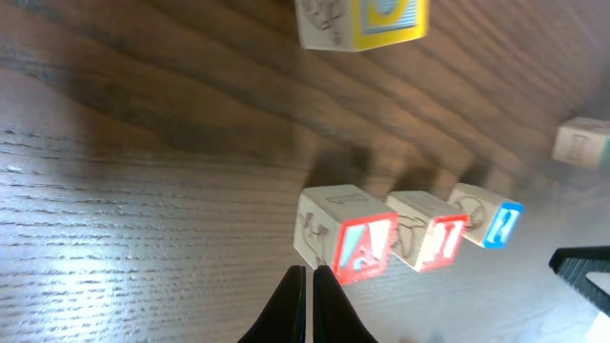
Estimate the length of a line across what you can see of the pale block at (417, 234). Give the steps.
Real span ≈ 3.9 cm
Edge pixels: (404, 261), (436, 197)
Span in the image = √((436 - 404)² + (261 - 197)²) = 72 px
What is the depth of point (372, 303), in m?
0.197
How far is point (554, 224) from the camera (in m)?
0.323
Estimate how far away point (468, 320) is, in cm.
29.3
